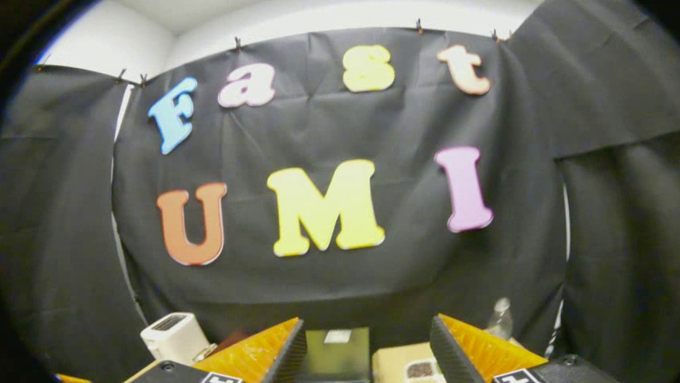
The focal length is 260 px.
### Determine whether the point @ 422,376 is located at a distance greater than 0.2 m from the camera. Answer yes or no.
yes

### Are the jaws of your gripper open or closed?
The gripper jaws are open, with a gap between them.

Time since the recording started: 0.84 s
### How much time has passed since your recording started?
0.84 s

### How far does the camera sit from the spot at 358,90? [meters] Number only.
0.893

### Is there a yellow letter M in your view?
Yes, there is a big yellow M in the lower row of letters.

### How far off is the spot at 301,295 from whoever took this picture? [meters] Number only.
0.705

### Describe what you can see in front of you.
A black cloth backdrop hangs across the view, with large colourful letters on it in two rows. Along the bottom edge are two gripper jaws with orange parts, and a few objects sit near them, including a white boxy item on the left and a clear object on the right.

### Give me the depth of the point @ 337,376. [meters] Number only.
0.292

